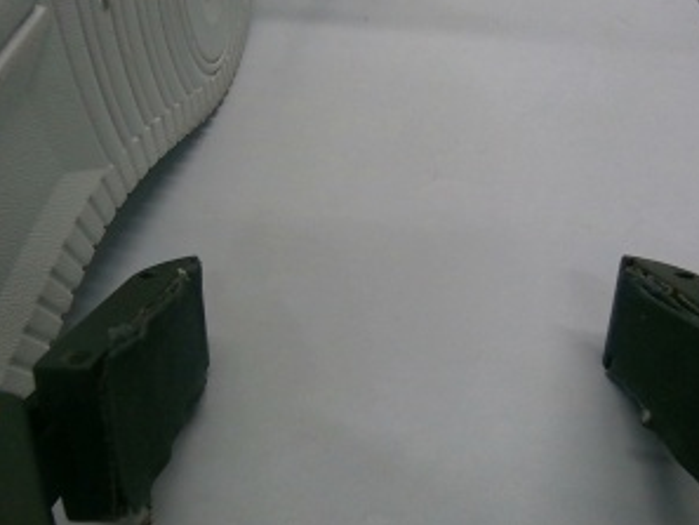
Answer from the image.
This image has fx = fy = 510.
Operator: Can you tell how far the surface at (69, 314) is from the camera? No need to be exact.
Robot: 101 millimeters
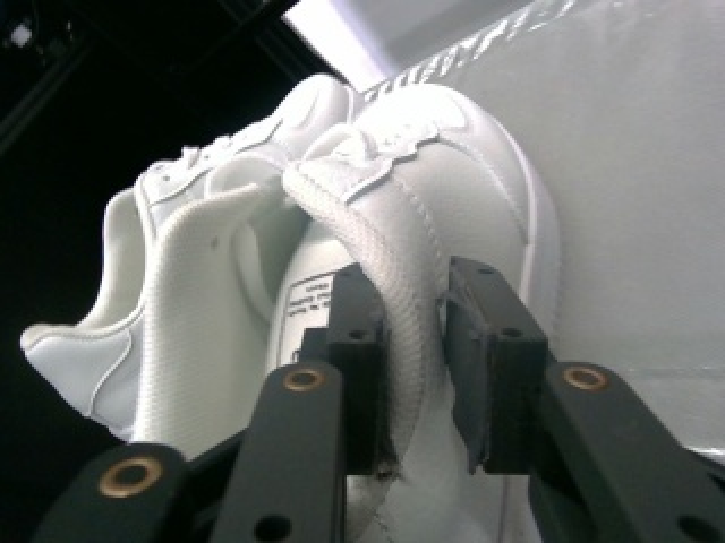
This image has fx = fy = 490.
Operator: Can you tell how far the surface at (5, 388) is from the camera? No need to be exact.
Robot: 1071 millimeters
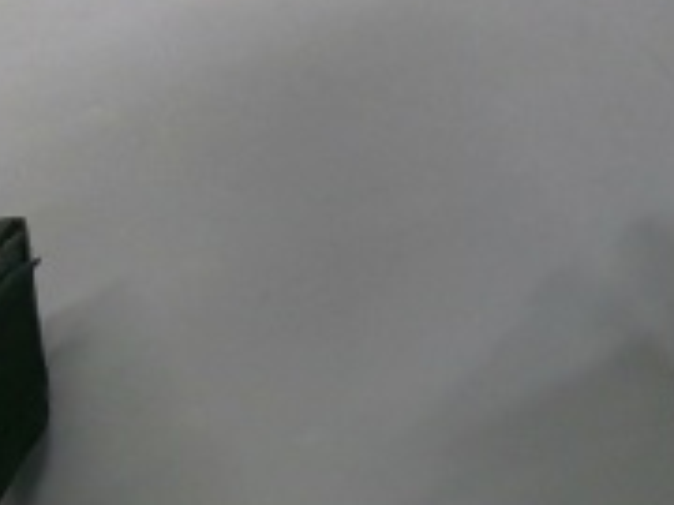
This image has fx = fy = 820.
Operator: Can you tell how far the surface at (1, 95) is from the camera? No need to be exact.
Robot: 125 millimeters
